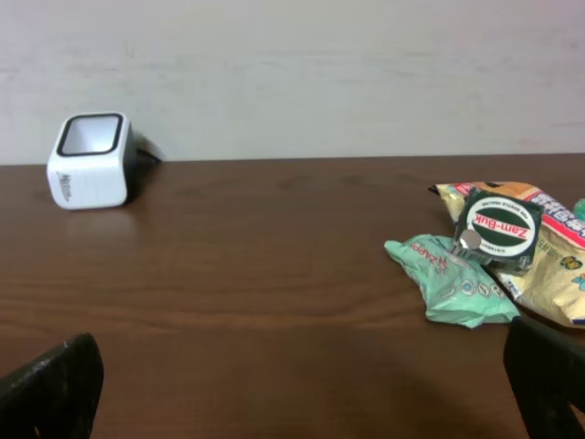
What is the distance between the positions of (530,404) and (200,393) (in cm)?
23.6

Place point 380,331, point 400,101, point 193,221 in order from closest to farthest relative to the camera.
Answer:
1. point 380,331
2. point 193,221
3. point 400,101

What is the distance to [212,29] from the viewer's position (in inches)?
20.31

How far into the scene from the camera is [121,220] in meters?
0.475

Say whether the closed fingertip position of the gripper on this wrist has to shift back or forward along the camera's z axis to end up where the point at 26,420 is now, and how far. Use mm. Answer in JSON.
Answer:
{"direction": "back", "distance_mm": 27}

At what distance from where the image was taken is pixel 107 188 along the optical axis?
1.598ft

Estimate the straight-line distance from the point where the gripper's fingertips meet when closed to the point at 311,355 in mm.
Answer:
217

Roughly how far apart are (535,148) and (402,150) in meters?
0.214

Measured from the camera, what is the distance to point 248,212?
48.4 cm

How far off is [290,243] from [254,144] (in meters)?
0.236

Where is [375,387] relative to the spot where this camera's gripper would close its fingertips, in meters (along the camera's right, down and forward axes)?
(0.058, 0.082, 0.180)

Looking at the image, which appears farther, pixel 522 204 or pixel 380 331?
pixel 522 204

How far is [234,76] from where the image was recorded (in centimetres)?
55.0

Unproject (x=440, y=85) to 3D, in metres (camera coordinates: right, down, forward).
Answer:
(0.214, -0.193, 0.567)

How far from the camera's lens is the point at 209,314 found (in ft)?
1.110

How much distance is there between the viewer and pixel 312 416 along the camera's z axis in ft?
0.845

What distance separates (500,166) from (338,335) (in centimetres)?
42.2

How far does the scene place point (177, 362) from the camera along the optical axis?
29.7cm

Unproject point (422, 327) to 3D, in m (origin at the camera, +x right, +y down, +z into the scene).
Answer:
(0.106, 0.088, 0.322)

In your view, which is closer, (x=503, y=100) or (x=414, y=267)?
(x=414, y=267)

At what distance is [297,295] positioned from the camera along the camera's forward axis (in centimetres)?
35.6

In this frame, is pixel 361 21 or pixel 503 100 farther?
pixel 503 100

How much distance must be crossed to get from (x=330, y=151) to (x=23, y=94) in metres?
0.455

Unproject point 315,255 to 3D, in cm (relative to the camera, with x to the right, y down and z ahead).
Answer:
(2.3, 3.7, 40.8)

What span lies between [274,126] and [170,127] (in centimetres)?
15.7

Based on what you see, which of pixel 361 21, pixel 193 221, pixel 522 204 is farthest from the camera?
pixel 361 21

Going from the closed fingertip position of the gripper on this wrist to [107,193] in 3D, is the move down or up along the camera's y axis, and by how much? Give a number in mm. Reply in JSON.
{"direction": "up", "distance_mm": 67}
